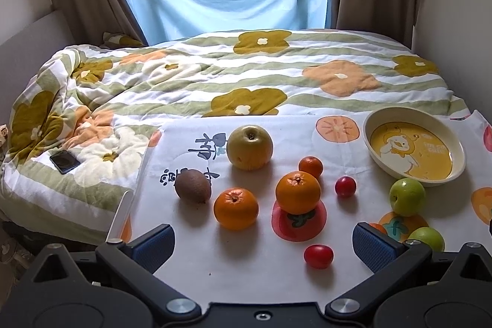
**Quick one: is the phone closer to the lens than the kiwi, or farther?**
farther

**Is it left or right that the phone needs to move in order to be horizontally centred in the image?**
right

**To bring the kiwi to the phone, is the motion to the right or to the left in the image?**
left

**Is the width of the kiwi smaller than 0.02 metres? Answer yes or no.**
No

